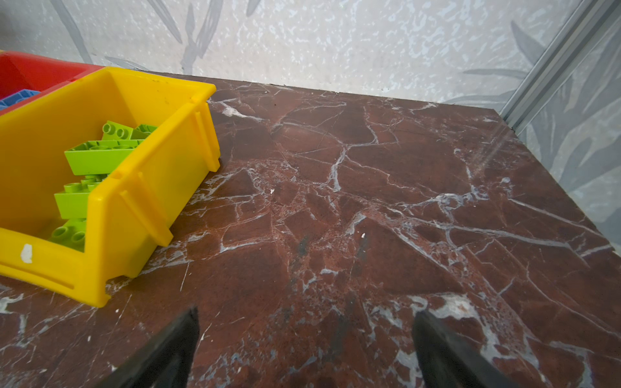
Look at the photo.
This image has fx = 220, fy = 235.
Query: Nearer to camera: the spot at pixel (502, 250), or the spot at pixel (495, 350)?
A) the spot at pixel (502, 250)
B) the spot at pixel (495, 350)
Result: B
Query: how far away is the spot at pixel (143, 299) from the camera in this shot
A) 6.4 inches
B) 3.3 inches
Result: A
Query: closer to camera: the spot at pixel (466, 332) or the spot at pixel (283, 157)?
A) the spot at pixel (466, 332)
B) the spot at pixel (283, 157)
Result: A
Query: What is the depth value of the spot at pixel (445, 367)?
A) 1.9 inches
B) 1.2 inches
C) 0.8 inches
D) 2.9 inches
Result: D
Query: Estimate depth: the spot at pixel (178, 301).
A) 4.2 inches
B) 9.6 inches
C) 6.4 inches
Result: C
